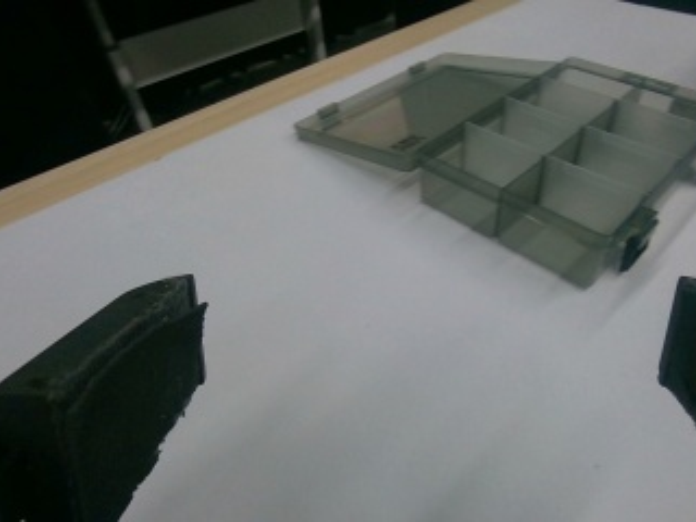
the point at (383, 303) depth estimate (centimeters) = 26.0
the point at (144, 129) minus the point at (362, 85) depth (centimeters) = 120.7
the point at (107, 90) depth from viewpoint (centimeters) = 158.9
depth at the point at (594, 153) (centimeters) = 30.0
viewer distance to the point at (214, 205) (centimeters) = 34.3
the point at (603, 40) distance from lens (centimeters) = 49.9
